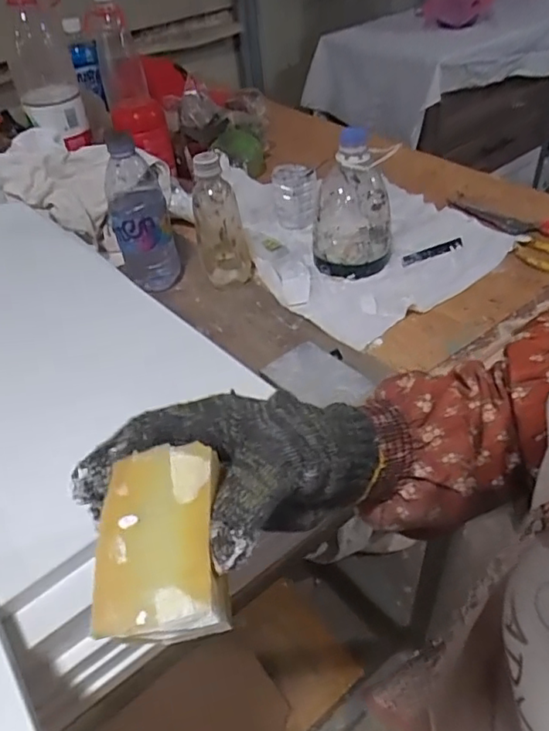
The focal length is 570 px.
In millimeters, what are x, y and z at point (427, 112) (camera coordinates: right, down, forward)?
(360, -593, 1325)

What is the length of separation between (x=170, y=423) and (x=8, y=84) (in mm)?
1216

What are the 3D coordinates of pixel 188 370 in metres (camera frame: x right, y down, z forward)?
(-0.142, 0.008, 0.930)

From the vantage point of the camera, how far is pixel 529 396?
1.134 ft

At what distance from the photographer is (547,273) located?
2.305 feet

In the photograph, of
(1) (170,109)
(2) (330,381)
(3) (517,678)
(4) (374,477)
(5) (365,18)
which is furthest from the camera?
(5) (365,18)

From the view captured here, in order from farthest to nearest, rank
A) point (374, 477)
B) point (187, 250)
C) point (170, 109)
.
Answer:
point (170, 109) → point (187, 250) → point (374, 477)

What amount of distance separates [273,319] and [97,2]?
1.895 ft

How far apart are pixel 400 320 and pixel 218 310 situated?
22.0 centimetres

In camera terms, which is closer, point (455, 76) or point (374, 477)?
point (374, 477)

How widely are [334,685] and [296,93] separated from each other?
1.377 meters

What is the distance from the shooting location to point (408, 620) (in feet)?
3.865

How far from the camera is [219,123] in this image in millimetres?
922

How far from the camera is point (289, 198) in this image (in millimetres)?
788

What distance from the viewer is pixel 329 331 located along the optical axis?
64.9 centimetres

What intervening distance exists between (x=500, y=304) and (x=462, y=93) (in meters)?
1.026

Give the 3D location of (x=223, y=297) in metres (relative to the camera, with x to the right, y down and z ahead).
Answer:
(-0.064, -0.086, 0.719)

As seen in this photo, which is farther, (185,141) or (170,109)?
(170,109)

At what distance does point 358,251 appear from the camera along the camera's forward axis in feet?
2.288

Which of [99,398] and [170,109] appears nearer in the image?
[99,398]

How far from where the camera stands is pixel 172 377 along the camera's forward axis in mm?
929

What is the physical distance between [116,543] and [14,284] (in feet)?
2.164

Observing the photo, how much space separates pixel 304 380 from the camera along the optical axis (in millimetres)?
560
